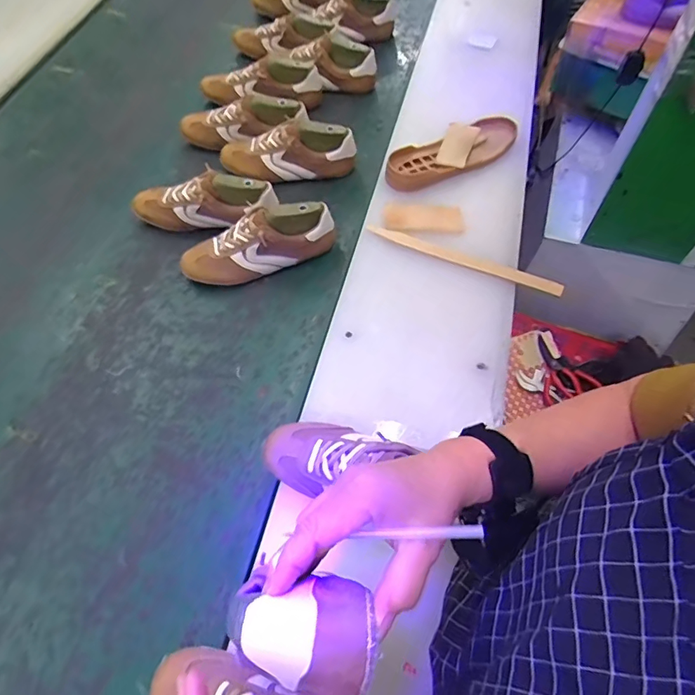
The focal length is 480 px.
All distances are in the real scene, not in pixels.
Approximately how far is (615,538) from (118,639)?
0.532 meters

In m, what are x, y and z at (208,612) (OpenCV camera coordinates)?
(-0.155, 0.296, 0.538)

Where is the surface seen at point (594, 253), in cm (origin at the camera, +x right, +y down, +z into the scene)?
(45.1, -17.2, 87.9)

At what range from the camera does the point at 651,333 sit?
98.6cm

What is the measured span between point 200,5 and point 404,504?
1507 mm

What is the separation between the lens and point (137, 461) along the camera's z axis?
637mm

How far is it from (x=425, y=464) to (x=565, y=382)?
0.675 meters

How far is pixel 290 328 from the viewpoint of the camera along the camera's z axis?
2.445 ft

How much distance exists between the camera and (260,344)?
737 millimetres

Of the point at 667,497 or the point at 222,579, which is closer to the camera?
the point at 667,497

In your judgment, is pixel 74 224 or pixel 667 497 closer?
pixel 667 497

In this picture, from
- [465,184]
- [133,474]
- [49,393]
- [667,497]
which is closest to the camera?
[667,497]

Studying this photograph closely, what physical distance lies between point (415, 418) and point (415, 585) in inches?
12.71

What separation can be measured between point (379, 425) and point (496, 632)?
1.002 ft

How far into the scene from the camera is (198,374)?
710 millimetres

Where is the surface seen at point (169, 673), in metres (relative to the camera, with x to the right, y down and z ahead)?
(-0.160, 0.293, 0.433)

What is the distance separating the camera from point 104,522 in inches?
23.49

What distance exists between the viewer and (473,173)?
2.728 ft

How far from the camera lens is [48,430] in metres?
0.667

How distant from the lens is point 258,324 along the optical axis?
0.757 meters

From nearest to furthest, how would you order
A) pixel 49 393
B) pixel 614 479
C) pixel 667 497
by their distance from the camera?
1. pixel 667 497
2. pixel 614 479
3. pixel 49 393

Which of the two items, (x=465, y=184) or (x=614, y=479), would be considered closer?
(x=614, y=479)

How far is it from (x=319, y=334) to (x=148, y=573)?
0.379 meters
